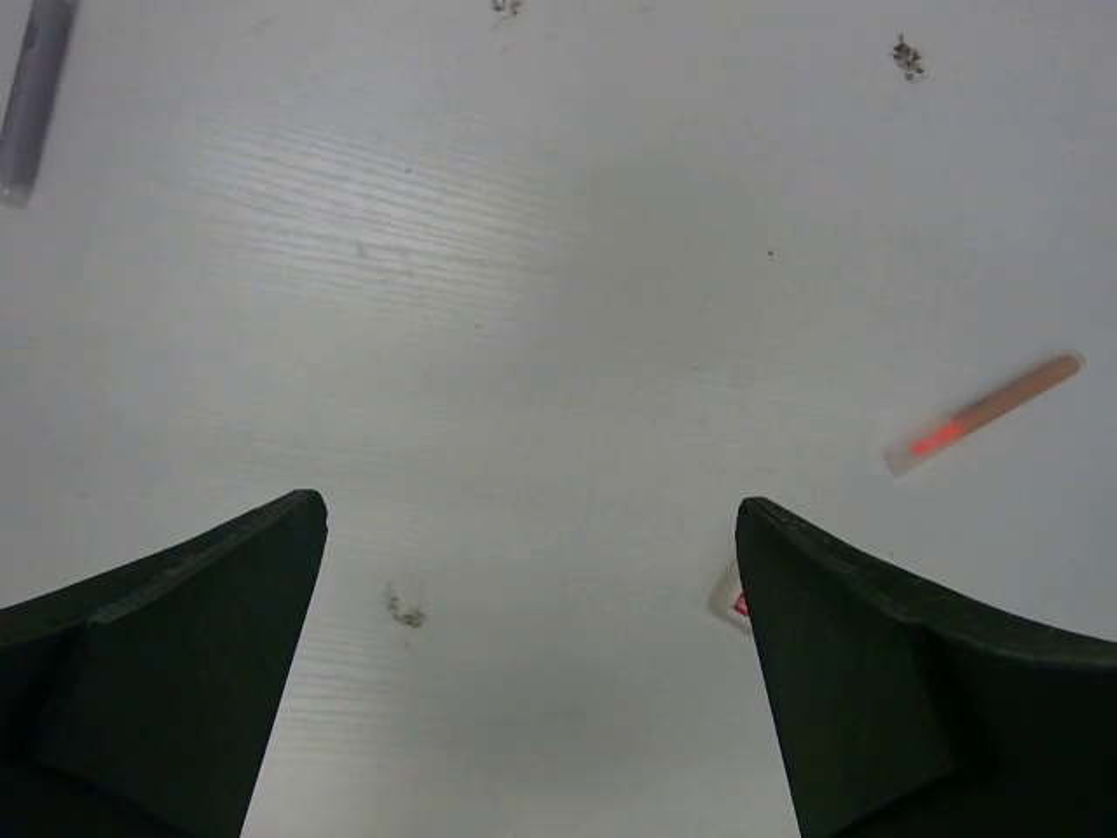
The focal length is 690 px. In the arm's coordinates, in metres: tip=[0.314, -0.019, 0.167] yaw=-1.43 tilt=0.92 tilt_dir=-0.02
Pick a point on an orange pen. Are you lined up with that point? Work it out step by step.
Orange pen: pixel (904, 454)
Spot straight below the gripper: (467, 473)
Error right in the image ~ 0.214 m
Error up in the image ~ 0.010 m
Image right, in the arm's axes = (cos(yaw), sin(yaw)) = (cos(-1.43), sin(-1.43)) = (0.140, -0.990)
Image up, in the arm's axes = (-sin(yaw), cos(yaw)) = (0.990, 0.140)
Move = error right * image right + error up * image up = 0.214 * (0.140, -0.990) + 0.010 * (0.990, 0.140) = (0.040, -0.210) m
Goal = tip + move = (0.314, -0.019) + (0.040, -0.210) = (0.354, -0.229) m
Length of the move = sqrt(0.040**2 + (-0.210)**2) = 0.214 m
Lined up (within 0.02 m)? 0.214 >= 0.02, so no
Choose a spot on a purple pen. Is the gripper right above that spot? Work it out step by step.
Purple pen: pixel (28, 86)
Spot straight below the gripper: (467, 473)
Error right in the image ~ -0.174 m
Error up in the image ~ 0.153 m
Image right, in the arm's axes = (cos(yaw), sin(yaw)) = (cos(-1.43), sin(-1.43)) = (0.140, -0.990)
Image up, in the arm's axes = (-sin(yaw), cos(yaw)) = (0.990, 0.140)
Move = error right * image right + error up * image up = -0.174 * (0.140, -0.990) + 0.153 * (0.990, 0.140) = (0.127, 0.194) m
Goal = tip + move = (0.314, -0.019) + (0.127, 0.194) = (0.441, 0.175) m
Length of the move = sqrt(0.127**2 + 0.194**2) = 0.232 m
Lined up (within 0.02 m)? 0.232 >= 0.02, so no
